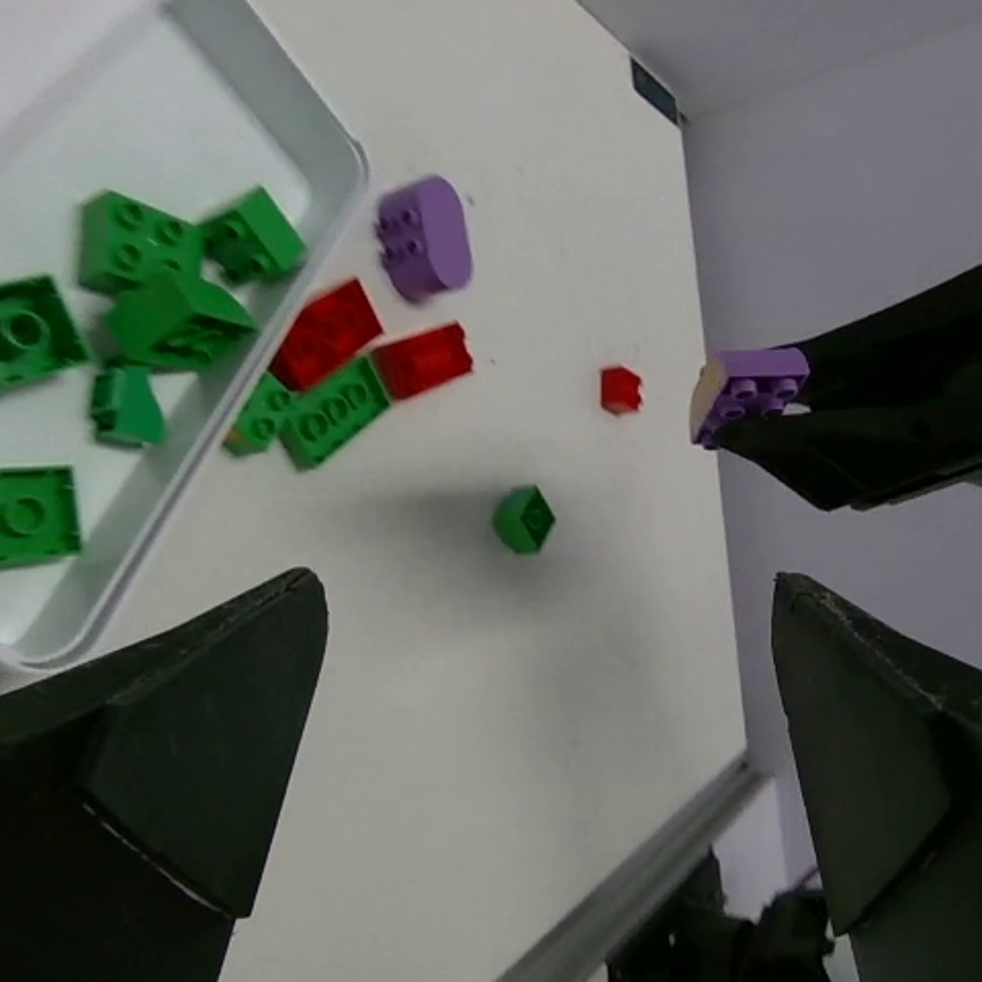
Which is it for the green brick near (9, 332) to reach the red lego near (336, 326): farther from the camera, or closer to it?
Farther
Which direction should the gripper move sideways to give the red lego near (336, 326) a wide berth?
Right
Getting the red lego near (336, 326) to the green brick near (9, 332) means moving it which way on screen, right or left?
Left
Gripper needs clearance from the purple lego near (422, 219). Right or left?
Right
